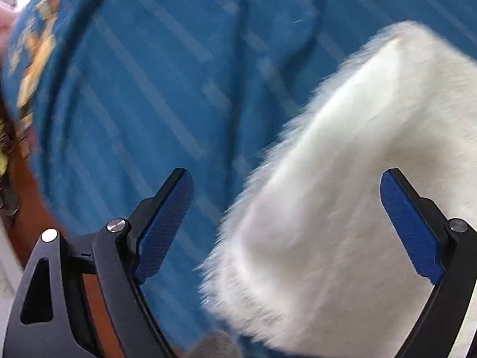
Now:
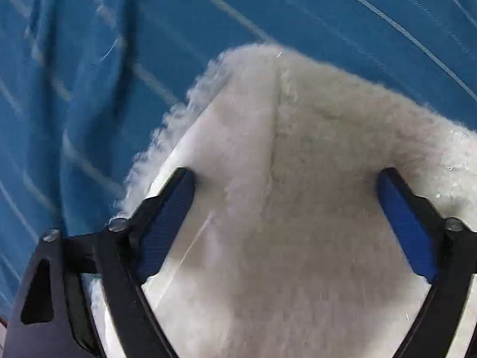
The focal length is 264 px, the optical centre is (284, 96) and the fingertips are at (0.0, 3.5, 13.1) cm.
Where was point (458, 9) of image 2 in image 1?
out of view
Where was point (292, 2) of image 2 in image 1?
[412, 14]
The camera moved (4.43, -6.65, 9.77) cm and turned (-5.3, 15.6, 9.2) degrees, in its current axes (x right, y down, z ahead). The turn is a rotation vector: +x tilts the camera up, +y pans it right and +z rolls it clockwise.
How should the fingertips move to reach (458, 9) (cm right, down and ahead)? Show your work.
In image 1: out of view, so can't triangulate
Estimated depth: about 17.4 cm
Right of the camera: about 14.4 cm
Down from the camera: about -7.2 cm
Offset = (right, down, depth) - fingertips = (14.4, -7.2, 17.4) - (0.0, 3.5, 13.1) = (14.4, -10.7, 4.3) cm
Between the fingers? no
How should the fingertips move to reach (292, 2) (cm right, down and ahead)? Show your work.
In image 1: (412, 14)
Lens distortion: too large to triangulate
Estimated depth: about 15.8 cm
Right of the camera: about 0.5 cm
Down from the camera: about -5.9 cm
Offset = (right, down, depth) - fingertips = (0.5, -5.9, 15.8) - (0.0, 3.5, 13.1) = (0.5, -9.4, 2.7) cm
Between the fingers? no
